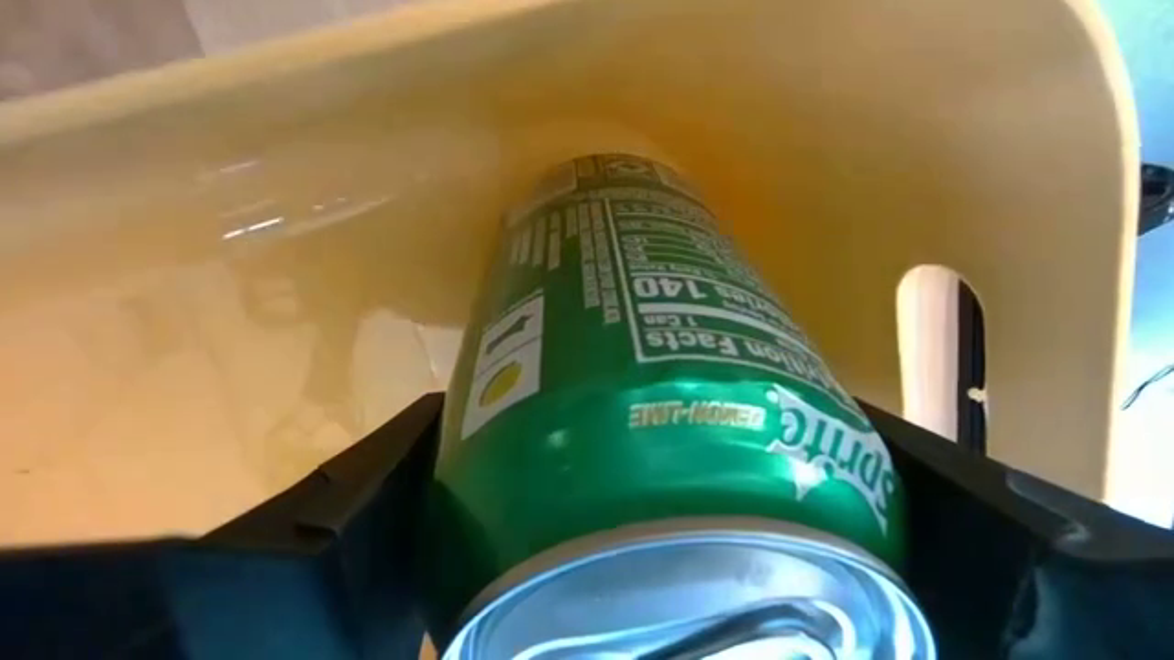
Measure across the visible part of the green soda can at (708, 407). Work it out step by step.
Physical size ≈ 5.7 cm
Edge pixels: (444, 407), (859, 407)
Size in pixels = 859 - 444 = 415 px
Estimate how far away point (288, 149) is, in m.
0.157
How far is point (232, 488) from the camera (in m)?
0.175
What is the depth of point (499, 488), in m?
0.068
